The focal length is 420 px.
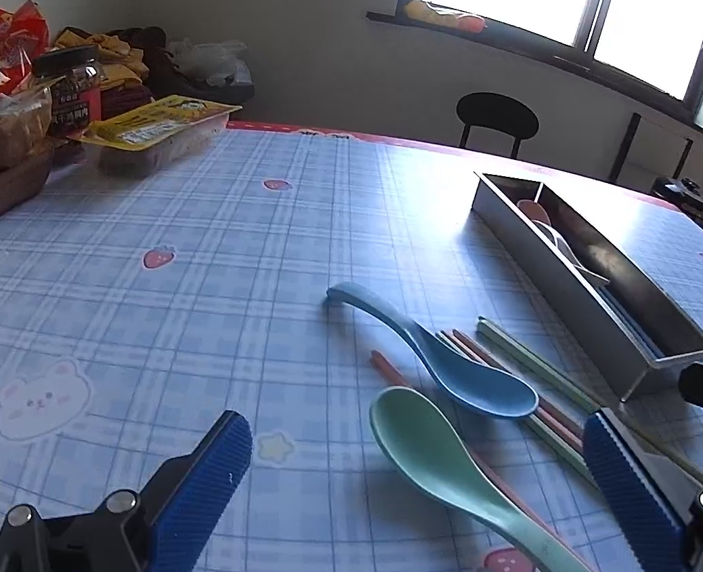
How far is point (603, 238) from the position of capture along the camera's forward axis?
33.8 cm

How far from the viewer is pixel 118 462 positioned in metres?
0.159

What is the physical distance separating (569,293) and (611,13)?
1573mm

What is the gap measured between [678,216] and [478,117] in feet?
2.197

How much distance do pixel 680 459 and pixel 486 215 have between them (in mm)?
290

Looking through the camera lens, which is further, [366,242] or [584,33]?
[584,33]

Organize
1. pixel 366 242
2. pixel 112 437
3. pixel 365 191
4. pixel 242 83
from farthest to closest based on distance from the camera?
pixel 242 83
pixel 365 191
pixel 366 242
pixel 112 437

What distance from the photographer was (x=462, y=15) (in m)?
1.058

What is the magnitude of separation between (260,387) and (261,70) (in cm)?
120.5

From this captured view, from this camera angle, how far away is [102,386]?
0.191 metres

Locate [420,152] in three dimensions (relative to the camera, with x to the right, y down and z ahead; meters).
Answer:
(0.093, -0.189, 0.564)

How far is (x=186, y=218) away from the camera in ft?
1.108

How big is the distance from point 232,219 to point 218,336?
0.141 m

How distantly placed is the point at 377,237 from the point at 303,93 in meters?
1.034

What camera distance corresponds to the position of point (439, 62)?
3.793 feet

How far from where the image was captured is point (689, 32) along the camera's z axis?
1.102m

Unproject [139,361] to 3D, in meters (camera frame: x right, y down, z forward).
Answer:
(-0.120, 0.040, 0.209)

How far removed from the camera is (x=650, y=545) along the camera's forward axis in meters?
0.055

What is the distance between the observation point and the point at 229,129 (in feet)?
1.798

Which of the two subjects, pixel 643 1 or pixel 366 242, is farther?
pixel 643 1

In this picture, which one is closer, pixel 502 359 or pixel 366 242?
pixel 502 359

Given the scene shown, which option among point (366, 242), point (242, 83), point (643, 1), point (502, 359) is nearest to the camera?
point (502, 359)

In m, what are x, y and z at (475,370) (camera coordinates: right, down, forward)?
(0.067, 0.046, 0.218)
